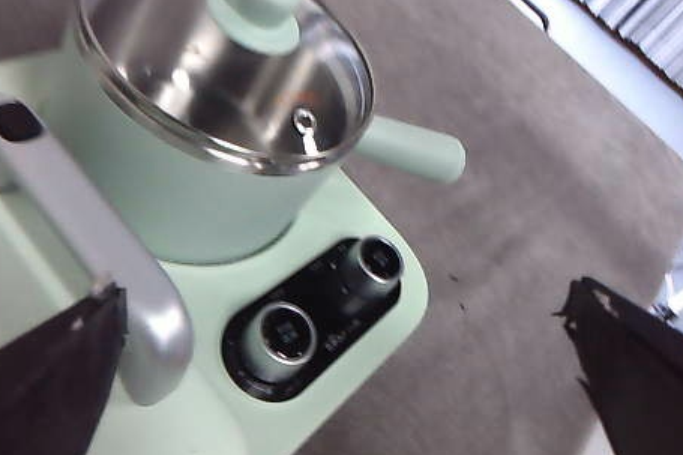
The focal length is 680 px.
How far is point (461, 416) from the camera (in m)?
0.44
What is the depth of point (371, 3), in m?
0.75
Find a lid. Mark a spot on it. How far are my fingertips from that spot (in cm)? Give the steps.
Where the fingertips would meet: pixel (354, 302), depth ≈ 12.3 cm
Lid: pixel (206, 39), depth ≈ 33.1 cm
Forward = object depth - fingertip depth = 33.1 - 12.3 = 20.8 cm
Right of the fingertips ≈ -7.0 cm
Down from the fingertips ≈ -7.8 cm
Straight-line distance = sqrt(forward^2 + right^2 + down^2) = sqrt(20.8^2 + (-7.0)^2 + (-7.8)^2) = 23.3 cm
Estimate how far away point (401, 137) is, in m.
0.41
